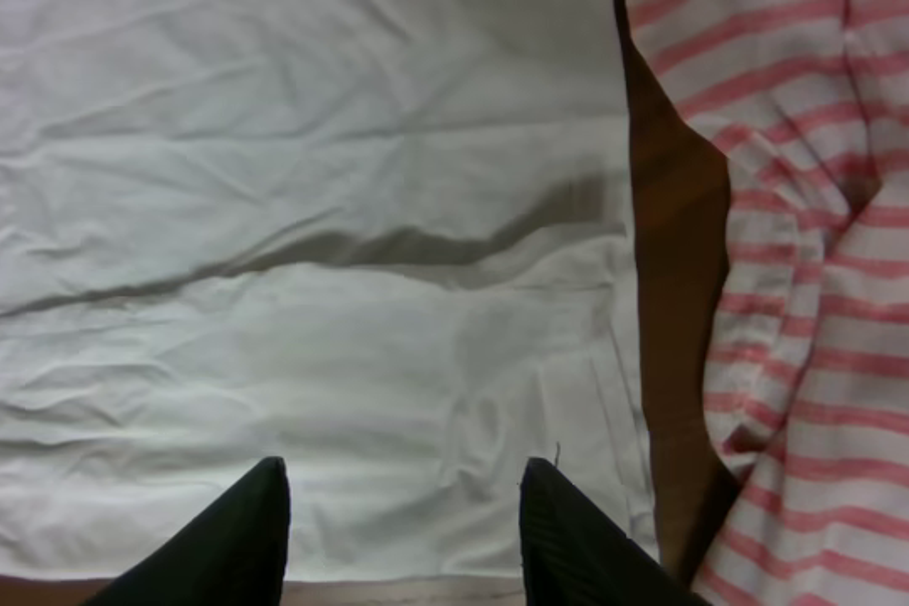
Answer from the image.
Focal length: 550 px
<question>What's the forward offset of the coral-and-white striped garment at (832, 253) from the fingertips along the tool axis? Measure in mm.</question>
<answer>129 millimetres</answer>
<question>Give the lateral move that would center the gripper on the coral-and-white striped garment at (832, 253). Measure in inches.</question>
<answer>6.5 inches to the right</answer>
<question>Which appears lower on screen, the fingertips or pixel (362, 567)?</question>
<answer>pixel (362, 567)</answer>
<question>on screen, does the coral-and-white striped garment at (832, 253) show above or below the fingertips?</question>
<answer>above</answer>
